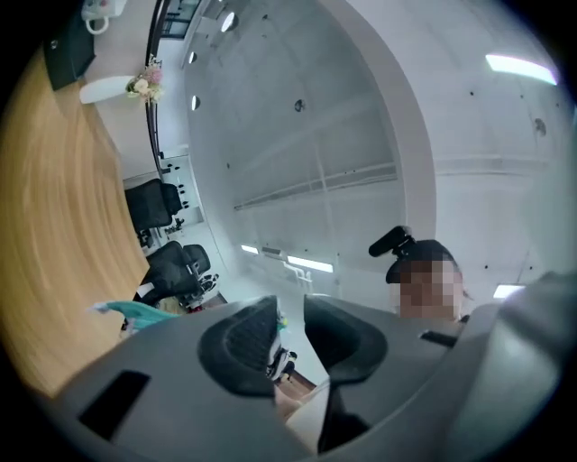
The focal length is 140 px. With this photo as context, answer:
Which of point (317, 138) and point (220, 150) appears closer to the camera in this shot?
point (317, 138)

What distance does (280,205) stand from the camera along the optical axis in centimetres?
360.9

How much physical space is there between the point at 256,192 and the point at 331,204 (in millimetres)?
2541

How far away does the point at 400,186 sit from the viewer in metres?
1.68

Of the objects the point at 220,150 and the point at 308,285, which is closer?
the point at 308,285

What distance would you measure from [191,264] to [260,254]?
3320 millimetres

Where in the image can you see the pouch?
[132, 310]

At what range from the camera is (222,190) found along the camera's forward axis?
16.115 ft

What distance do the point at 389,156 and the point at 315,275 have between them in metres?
2.75

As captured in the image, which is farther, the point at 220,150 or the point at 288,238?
the point at 220,150

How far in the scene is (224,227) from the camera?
512.8 cm

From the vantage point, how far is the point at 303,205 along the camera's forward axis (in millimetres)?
3094

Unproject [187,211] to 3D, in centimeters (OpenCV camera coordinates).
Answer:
(-435.3, -76.3, 500.6)

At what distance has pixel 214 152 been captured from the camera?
4.40m

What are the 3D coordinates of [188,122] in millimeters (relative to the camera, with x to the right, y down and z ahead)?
(-3938, -4221, 3793)

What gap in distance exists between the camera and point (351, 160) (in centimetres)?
210.1

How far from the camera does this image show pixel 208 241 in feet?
16.01

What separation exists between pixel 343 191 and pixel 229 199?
4.41 m
